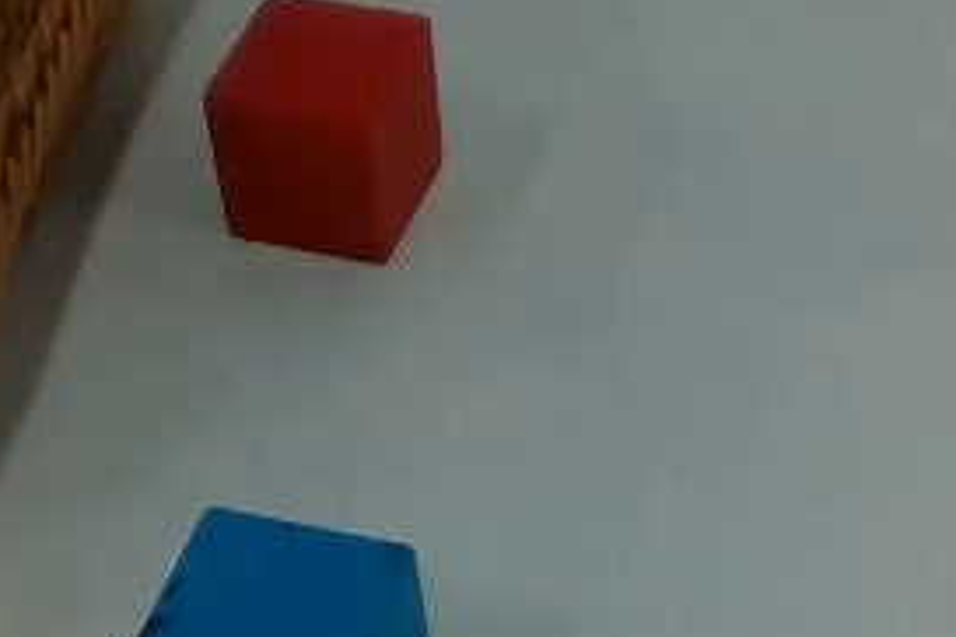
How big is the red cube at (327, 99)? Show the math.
True size ~ 6.6 cm
Edge pixels: (303, 249), (343, 4)
Size in pixels = sqrt((343 - 303)**2 + (249 - 4)**2) = 248 px
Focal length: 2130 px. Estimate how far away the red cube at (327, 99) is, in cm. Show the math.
Distance = focal length * true size / size in pixels = 2130 * 6.6 / 248 = 56.7 cm
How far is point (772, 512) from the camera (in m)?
0.513
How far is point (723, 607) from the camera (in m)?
0.495
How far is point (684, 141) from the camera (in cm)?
60.5
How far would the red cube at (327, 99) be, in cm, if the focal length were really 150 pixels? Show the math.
Distance = focal length * true size / size in pixels = 150 * 6.6 / 248 = 4.0 cm
